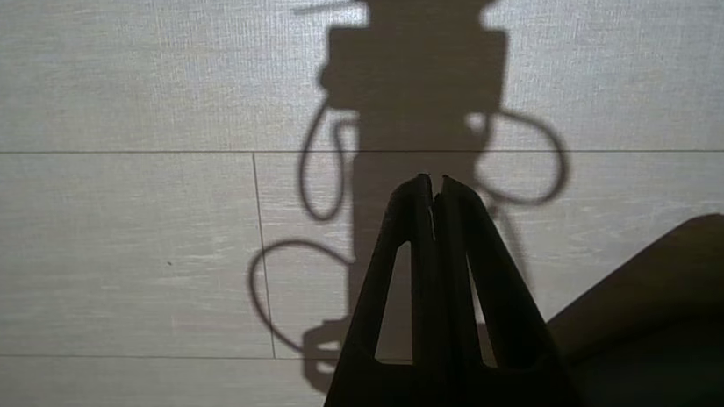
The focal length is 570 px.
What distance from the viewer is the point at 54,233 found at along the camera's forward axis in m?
0.49

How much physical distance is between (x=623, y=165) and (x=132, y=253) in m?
0.41

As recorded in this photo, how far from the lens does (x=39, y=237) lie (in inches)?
19.33

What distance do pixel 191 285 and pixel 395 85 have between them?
0.24 m

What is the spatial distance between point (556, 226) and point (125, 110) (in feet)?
1.15

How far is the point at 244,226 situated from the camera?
47.5cm

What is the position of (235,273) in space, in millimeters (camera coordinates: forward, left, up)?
(491, 107, -59)

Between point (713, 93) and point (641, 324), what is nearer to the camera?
point (713, 93)

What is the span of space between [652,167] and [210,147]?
345mm

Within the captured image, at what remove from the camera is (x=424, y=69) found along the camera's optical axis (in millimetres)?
419

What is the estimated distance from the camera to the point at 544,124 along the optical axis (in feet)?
1.41

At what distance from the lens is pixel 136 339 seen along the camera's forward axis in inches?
20.66

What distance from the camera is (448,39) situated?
0.41m

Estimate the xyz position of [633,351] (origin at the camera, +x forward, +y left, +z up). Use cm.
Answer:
(47.6, -23.2, -12.6)

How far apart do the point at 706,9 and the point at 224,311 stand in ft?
1.46

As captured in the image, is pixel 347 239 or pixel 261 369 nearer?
pixel 347 239

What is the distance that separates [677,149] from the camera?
43.2 cm

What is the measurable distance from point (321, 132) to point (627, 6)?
0.773ft

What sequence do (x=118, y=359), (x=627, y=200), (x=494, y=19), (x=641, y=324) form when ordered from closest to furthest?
(x=494, y=19) < (x=627, y=200) < (x=641, y=324) < (x=118, y=359)

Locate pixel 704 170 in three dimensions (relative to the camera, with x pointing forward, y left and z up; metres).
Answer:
(0.437, -0.268, 0.026)

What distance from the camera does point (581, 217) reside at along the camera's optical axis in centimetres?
45.6

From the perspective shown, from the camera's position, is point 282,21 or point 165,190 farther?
point 165,190

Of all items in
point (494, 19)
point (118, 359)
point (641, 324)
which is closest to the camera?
point (494, 19)
